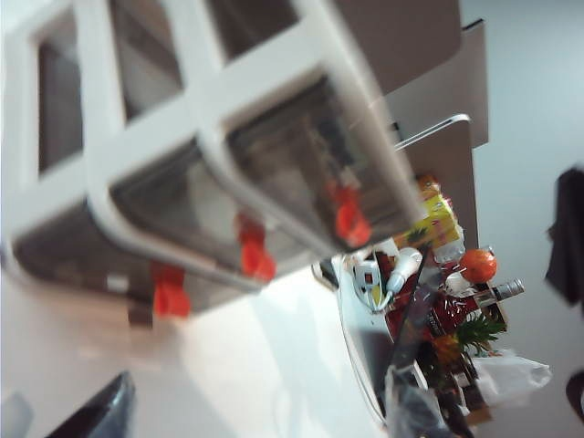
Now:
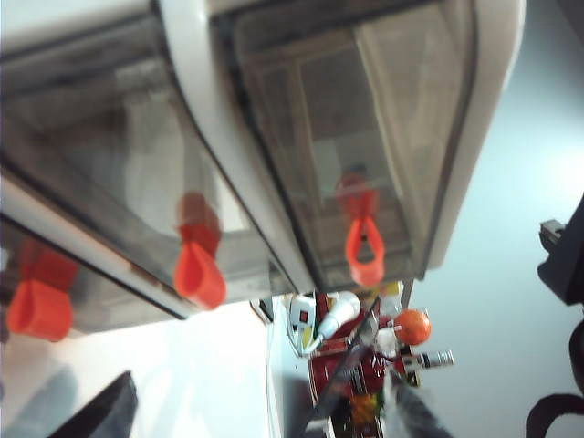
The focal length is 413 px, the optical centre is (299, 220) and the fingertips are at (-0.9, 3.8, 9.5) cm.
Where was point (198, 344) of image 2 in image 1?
[280, 313]
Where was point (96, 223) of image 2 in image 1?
[190, 245]
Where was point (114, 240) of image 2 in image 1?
[202, 252]
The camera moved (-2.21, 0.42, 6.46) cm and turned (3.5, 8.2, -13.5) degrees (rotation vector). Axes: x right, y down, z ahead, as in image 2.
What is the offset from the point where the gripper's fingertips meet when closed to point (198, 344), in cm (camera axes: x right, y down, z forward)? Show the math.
In image 1: (280, 313)
Lens distortion: small
Without the rotation = (280, 313) rotated by (-3.5, -8.2, 13.5) degrees = (195, 328)
Disparity in y = 328 - 344 = -16 px
Pixels from centre = 328 - 220 = 108 px
Depth = (focal length · move down - pixels from centre · move ahead) / disparity = (413 · 0.42 - 108 · 6.46) / (-16) = (173.46 - 697.68) / (-16) = -524.22 / (-16) = 32.8 cm
Right of the camera = (x - centre x) · depth / focal length = (198 - 299) · 32.8 / 413 = -8.0 cm
Down from the camera = (y - centre y) · depth / focal length = (344 - 220) · 32.8 / 413 = 9.8 cm
From the fingertips = (right, down, depth) - fingertips = (-8.0, 9.8, 32.8) - (-0.9, 3.8, 9.5) = (-7.1, 6.0, 23.3) cm
Between the fingers? no
